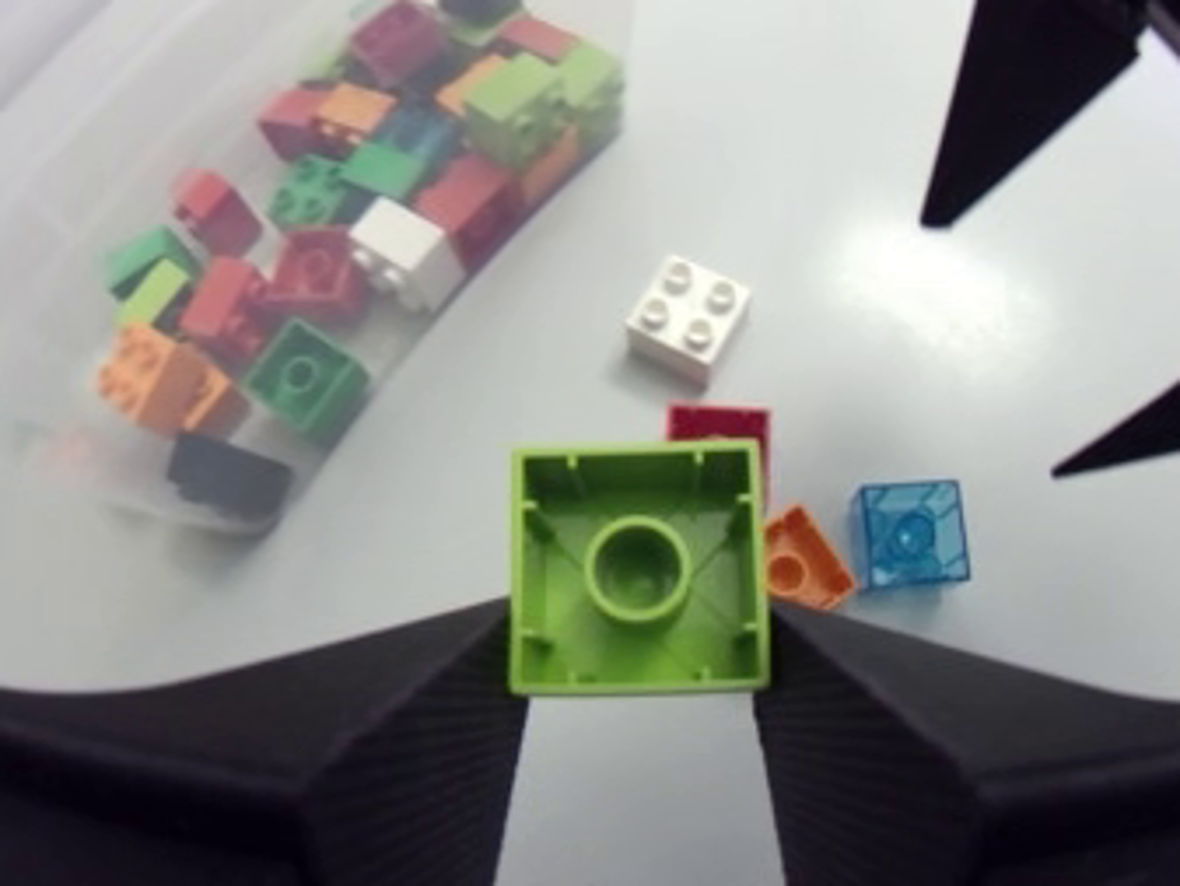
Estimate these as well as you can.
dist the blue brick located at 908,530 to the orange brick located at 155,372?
about 212 millimeters

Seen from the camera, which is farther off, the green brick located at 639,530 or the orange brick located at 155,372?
the orange brick

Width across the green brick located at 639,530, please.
about 32 millimeters

